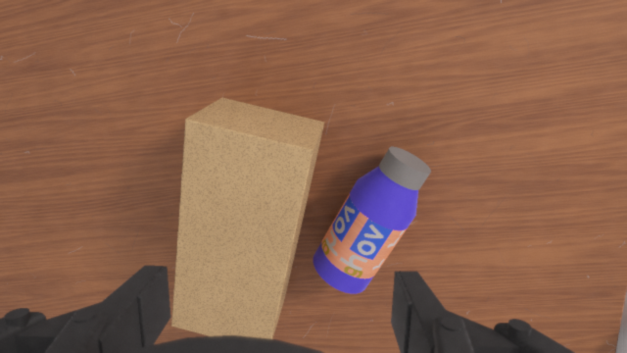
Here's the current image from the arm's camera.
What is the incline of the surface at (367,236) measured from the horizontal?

6°

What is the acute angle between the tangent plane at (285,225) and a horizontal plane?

0°

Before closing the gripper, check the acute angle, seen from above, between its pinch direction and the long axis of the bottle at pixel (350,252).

66°

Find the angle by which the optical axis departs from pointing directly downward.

24°

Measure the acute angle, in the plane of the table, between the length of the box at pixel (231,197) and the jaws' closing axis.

79°

